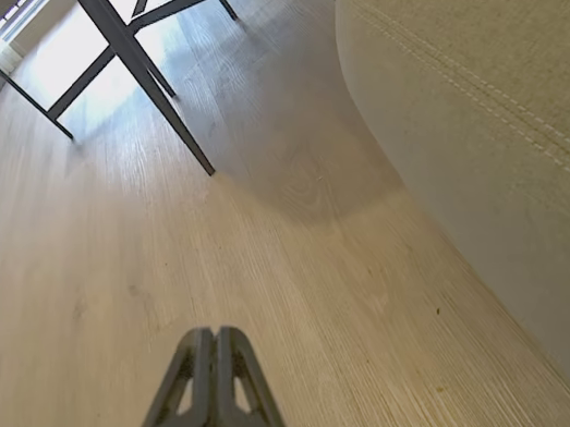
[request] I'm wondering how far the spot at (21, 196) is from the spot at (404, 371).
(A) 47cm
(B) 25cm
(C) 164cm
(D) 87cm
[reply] (C) 164cm
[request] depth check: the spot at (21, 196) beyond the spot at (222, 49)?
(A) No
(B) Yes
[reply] (B) Yes
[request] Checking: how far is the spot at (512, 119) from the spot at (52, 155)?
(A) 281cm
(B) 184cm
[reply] (B) 184cm
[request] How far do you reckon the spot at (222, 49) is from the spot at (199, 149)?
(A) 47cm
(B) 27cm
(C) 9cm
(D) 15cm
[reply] (A) 47cm
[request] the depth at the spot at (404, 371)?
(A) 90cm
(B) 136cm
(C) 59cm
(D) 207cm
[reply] (C) 59cm
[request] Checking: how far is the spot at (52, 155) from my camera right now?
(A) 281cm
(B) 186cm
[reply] (B) 186cm
